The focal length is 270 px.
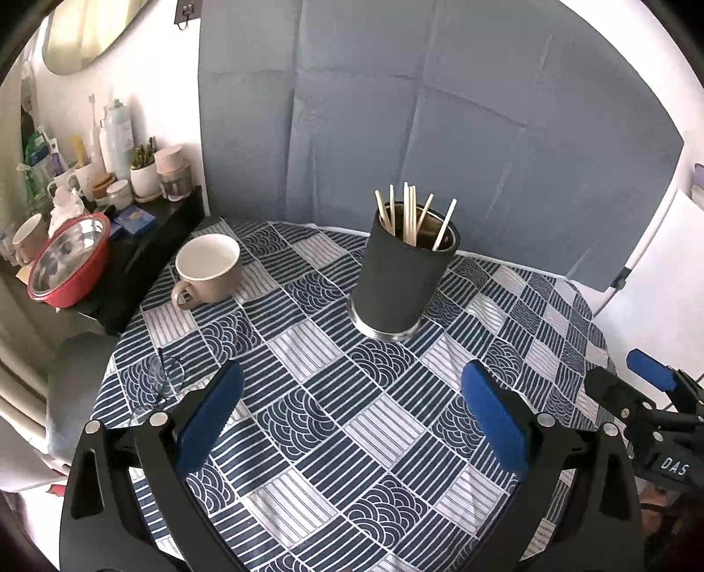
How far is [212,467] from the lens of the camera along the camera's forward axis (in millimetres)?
225

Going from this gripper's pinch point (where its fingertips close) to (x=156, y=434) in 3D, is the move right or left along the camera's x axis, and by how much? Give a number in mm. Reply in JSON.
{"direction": "left", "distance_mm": 57}

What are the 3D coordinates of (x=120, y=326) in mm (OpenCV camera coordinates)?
(-353, 61, 299)

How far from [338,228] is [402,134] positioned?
234 mm

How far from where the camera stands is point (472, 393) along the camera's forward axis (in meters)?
0.10

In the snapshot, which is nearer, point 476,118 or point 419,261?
point 419,261

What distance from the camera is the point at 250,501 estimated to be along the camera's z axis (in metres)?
0.21

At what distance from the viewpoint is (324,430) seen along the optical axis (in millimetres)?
286

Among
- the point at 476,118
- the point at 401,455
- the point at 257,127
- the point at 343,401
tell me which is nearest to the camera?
the point at 401,455

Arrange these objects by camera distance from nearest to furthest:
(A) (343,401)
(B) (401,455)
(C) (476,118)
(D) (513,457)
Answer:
1. (D) (513,457)
2. (B) (401,455)
3. (A) (343,401)
4. (C) (476,118)

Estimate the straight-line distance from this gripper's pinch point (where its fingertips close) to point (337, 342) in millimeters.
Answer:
251

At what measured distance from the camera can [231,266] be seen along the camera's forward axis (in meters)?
0.35

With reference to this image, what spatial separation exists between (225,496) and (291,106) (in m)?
0.56

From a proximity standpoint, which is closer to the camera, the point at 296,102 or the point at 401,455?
the point at 401,455

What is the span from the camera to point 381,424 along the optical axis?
30.2 centimetres

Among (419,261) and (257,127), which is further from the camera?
(257,127)

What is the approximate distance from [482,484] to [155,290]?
57.3 centimetres

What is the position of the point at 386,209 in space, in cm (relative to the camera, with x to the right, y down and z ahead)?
(4.5, -9.9, 33.6)

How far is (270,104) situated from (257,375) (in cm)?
42.9

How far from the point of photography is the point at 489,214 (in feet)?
1.64

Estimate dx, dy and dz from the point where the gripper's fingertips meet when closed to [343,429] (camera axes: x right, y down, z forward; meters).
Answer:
(-0.009, 0.135, 0.161)

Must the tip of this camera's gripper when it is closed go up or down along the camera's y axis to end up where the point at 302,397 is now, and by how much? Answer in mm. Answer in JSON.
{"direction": "down", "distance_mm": 101}

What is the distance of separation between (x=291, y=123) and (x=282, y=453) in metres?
0.49

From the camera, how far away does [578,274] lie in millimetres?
583

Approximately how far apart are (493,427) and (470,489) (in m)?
0.28

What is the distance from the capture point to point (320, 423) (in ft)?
0.96

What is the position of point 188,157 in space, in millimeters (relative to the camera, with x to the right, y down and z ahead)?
(-332, -264, 435)
